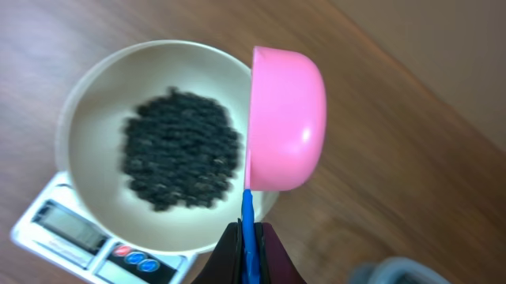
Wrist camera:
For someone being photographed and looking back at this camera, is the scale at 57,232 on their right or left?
Right.

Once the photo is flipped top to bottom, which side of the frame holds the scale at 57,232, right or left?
Left.

